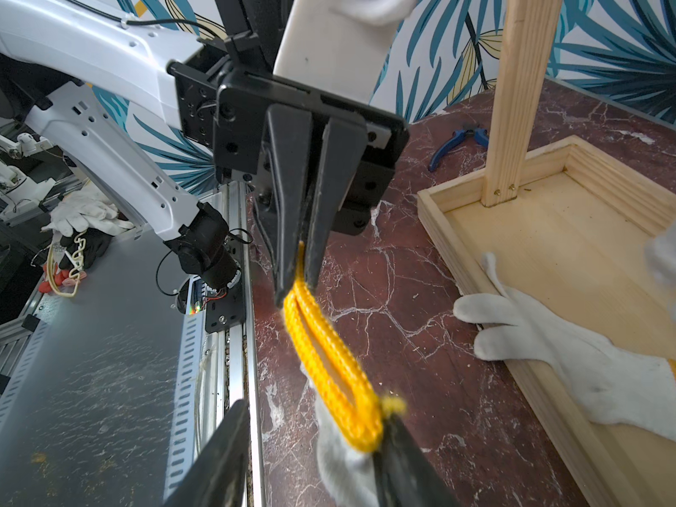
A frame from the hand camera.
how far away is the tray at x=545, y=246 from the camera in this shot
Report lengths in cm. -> 41 cm
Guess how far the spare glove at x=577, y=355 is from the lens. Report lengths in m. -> 0.32 m
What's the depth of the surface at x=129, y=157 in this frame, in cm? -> 33 cm
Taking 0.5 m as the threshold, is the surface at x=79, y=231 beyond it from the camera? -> Yep
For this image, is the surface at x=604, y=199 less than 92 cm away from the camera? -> Yep
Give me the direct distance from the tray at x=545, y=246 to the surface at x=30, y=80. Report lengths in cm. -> 62 cm
